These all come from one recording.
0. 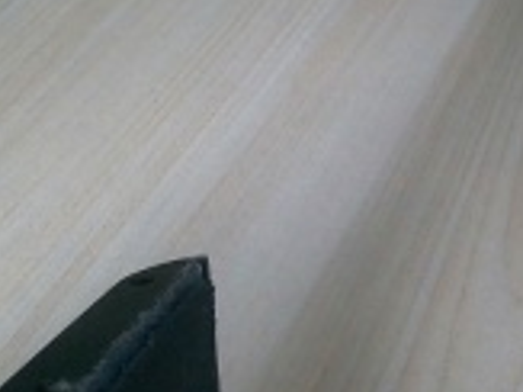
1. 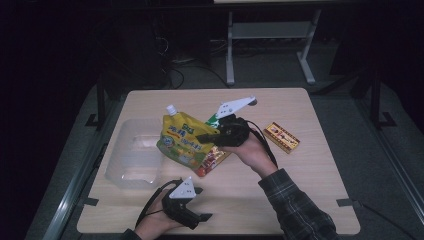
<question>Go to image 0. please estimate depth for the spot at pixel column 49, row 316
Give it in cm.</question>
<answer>Approximately 14.4 centimeters.</answer>
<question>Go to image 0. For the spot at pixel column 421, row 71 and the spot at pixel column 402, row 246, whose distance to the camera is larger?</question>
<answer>The spot at pixel column 421, row 71.</answer>
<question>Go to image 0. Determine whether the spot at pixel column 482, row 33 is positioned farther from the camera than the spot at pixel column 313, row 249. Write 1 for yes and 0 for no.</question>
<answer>1</answer>
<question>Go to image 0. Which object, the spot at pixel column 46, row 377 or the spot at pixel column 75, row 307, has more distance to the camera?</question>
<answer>The spot at pixel column 75, row 307.</answer>
